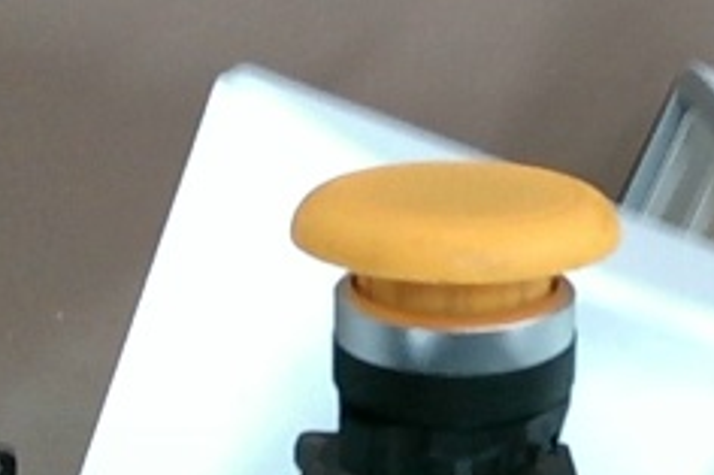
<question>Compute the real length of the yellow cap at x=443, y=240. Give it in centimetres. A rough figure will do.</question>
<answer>4</answer>
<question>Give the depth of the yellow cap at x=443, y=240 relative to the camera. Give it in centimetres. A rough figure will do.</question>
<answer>14</answer>
